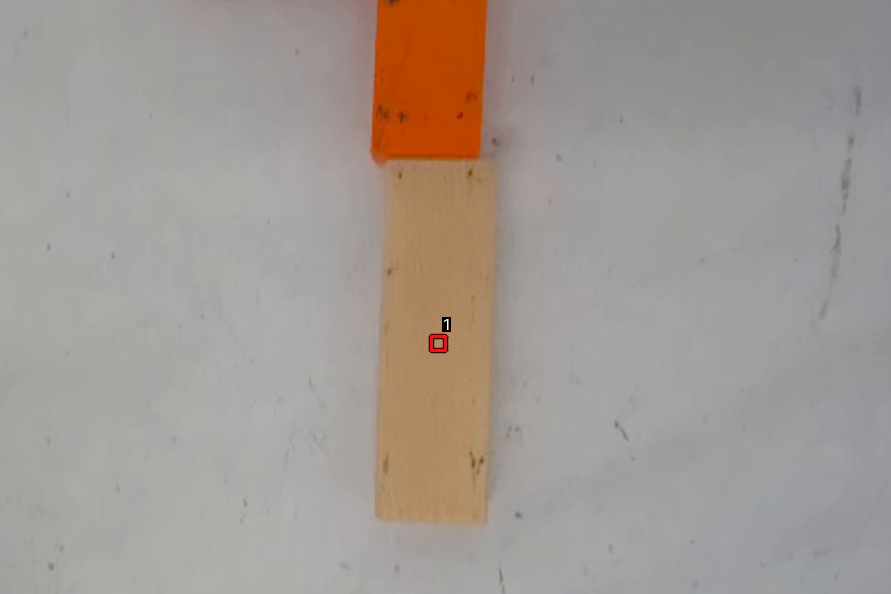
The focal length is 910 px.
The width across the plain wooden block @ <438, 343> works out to 3.0 centimeters.
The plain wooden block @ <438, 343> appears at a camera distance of 23.7 centimeters.
